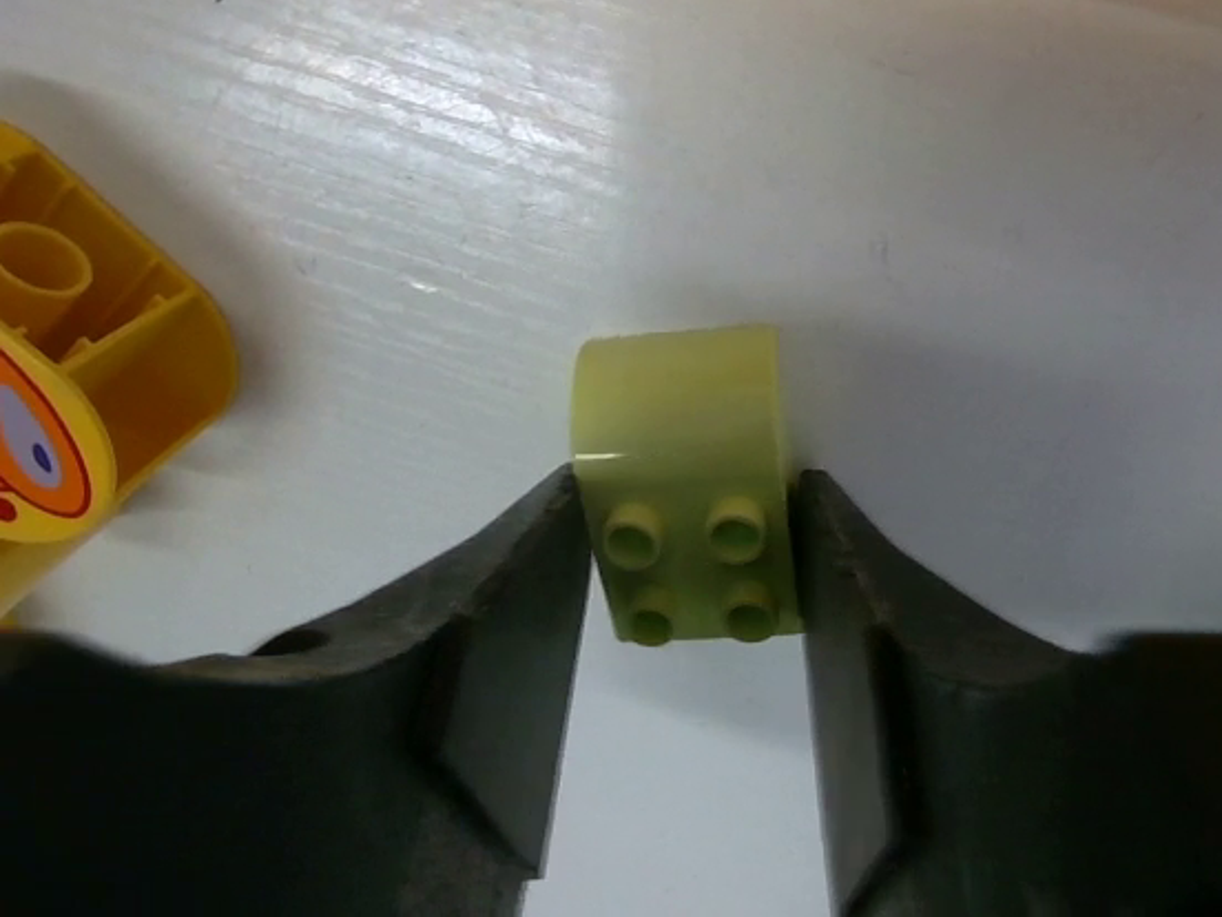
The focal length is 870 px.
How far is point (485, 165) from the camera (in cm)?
12.8
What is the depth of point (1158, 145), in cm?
11.8
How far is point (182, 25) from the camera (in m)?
0.122
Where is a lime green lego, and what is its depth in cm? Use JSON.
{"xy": [676, 419], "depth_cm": 12.7}
